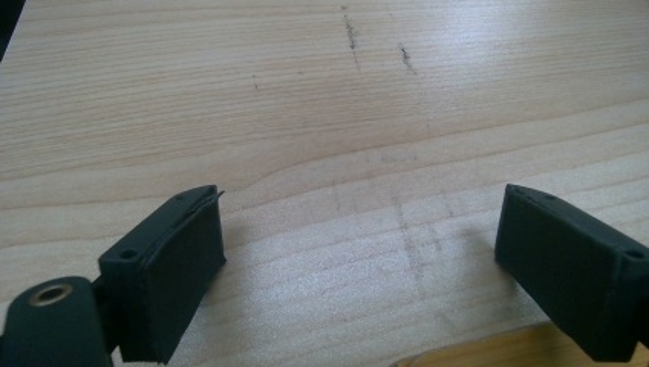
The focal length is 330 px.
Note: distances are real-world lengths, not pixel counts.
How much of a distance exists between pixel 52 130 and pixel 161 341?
105 millimetres

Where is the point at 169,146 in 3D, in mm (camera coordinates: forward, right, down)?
(120, -57, -14)

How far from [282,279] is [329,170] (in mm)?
39

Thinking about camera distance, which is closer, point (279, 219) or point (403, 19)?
point (279, 219)

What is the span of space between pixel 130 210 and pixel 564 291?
121mm

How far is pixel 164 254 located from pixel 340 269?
0.05 m

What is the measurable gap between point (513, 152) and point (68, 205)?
0.503 feet

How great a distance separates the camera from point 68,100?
13.0 centimetres

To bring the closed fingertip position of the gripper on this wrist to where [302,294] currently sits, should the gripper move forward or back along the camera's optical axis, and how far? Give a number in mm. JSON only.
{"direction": "back", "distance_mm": 18}

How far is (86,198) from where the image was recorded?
110 millimetres

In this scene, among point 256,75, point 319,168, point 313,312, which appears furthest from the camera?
point 256,75

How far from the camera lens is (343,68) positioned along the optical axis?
0.451 feet

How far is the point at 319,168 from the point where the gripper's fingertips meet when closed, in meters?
0.02

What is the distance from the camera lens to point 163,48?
14.4 cm

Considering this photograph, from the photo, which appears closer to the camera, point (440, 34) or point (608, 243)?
point (608, 243)

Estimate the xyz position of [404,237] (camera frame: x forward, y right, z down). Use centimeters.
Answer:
(10.3, 2.5, 1.7)

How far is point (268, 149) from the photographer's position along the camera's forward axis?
11.9 centimetres

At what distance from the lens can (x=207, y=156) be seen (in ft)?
0.39

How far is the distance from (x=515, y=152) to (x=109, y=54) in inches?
6.65

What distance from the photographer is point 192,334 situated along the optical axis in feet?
0.30

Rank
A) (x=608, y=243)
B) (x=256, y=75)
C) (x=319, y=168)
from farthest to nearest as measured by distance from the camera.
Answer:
(x=256, y=75) > (x=319, y=168) > (x=608, y=243)

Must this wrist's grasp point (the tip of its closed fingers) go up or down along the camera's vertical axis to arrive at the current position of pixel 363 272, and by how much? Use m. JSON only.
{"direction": "down", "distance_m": 0.019}

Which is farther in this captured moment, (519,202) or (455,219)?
(455,219)

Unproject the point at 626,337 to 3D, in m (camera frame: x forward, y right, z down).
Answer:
(0.061, 0.055, 0.028)

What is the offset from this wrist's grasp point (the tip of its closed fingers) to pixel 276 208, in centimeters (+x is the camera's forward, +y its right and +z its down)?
(-0.6, -2.5, 0.1)

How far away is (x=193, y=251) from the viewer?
0.243ft

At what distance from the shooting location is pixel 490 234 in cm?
10.3
